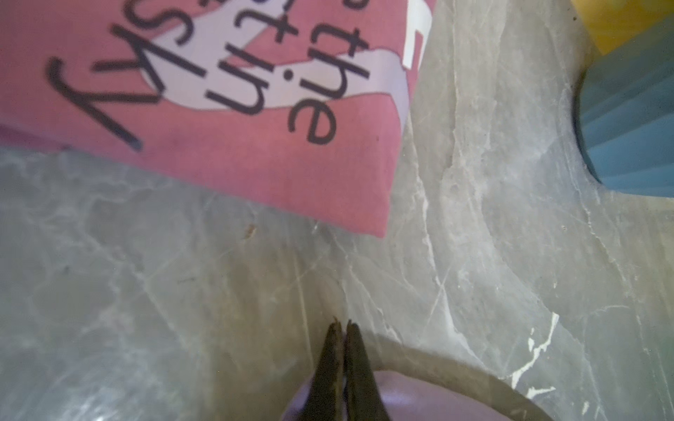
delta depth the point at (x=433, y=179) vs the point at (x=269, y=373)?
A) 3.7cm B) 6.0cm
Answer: A
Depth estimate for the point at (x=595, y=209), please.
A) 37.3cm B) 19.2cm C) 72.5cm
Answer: B
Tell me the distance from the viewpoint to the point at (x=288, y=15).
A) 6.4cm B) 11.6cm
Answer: A
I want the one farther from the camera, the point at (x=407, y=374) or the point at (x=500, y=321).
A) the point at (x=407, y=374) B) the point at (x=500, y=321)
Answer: B
